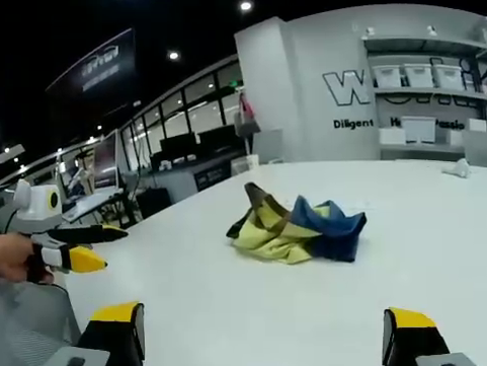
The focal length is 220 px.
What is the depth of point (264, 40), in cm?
219.7
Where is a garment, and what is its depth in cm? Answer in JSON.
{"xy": [271, 233], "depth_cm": 37.6}
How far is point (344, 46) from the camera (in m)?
1.947
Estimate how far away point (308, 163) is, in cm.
110.8
